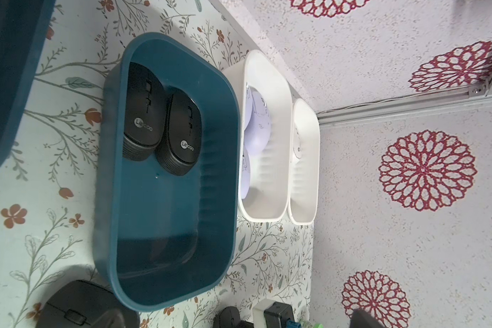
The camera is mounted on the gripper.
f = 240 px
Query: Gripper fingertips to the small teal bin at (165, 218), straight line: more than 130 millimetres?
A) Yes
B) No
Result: A) Yes
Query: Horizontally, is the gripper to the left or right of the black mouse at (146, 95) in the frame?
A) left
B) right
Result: B) right
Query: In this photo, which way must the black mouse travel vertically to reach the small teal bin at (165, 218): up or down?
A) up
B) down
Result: B) down
